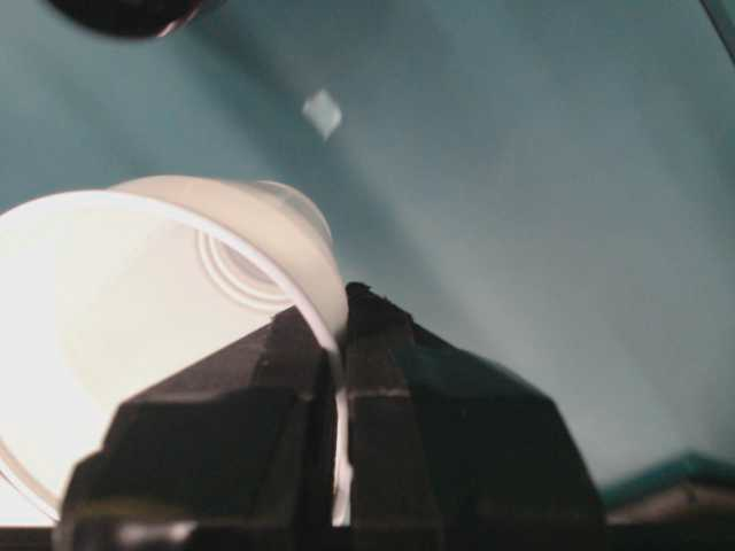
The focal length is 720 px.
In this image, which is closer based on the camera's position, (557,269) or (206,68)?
(206,68)

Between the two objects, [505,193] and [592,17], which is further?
[505,193]

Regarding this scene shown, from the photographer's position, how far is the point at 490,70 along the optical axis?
0.31 metres

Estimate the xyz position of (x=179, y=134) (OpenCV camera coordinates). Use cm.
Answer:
(-9.4, -8.1, 33.3)

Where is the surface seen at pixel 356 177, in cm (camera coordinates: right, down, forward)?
(-1.2, -6.2, 33.6)

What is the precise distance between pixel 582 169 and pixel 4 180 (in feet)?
0.92

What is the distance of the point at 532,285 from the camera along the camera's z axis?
0.36 m

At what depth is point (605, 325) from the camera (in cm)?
36.5

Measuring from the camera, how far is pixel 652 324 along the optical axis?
36.2 cm

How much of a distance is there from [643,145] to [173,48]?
0.21 meters

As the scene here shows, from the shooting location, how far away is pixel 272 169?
33.8 cm

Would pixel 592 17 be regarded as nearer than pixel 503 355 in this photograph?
Yes

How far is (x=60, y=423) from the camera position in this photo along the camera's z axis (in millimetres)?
140

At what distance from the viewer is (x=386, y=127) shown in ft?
1.06

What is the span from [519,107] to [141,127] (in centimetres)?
17.3

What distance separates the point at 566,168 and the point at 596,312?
7.8cm

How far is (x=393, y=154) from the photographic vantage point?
32.9 cm

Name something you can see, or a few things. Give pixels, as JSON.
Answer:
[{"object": "paper cup", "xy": [148, 299]}]
